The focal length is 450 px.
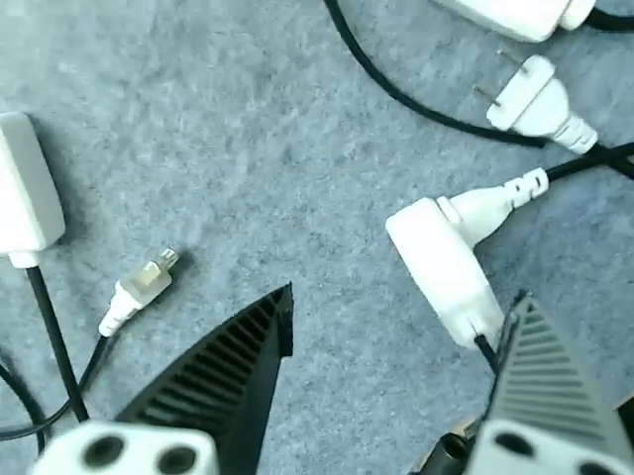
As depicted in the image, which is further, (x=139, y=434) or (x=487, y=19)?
(x=487, y=19)

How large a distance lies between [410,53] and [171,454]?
5.57 inches

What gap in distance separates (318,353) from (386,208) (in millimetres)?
81

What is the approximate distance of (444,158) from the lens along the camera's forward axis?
17.2 centimetres

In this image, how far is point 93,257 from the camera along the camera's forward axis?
7.69 inches

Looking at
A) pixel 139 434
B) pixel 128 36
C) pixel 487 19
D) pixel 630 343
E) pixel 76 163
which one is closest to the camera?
pixel 139 434

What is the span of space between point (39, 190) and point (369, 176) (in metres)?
0.125

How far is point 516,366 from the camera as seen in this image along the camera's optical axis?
0.304 ft

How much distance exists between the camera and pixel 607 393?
0.221 metres

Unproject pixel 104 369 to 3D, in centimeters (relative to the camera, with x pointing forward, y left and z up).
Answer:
(22.3, 10.6, -6.5)

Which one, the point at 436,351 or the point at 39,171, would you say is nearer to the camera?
the point at 39,171

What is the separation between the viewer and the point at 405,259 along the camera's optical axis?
16.8 cm

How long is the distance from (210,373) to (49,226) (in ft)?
0.382

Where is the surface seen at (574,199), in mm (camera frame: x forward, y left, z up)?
(178, -102, 15)

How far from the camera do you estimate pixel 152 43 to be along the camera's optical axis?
0.157 m

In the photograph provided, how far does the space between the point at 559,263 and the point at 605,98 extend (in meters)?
0.068

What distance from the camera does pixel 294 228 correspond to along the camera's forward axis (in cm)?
18.7

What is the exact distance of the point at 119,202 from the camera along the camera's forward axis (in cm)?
18.4

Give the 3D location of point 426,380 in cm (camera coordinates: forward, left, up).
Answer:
(22.1, -5.4, -7.0)

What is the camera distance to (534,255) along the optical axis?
0.189 m

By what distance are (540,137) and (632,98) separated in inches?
1.42

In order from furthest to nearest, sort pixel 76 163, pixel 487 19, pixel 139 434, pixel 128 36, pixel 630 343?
pixel 630 343 > pixel 76 163 > pixel 128 36 > pixel 487 19 > pixel 139 434

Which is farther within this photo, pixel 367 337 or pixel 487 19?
pixel 367 337
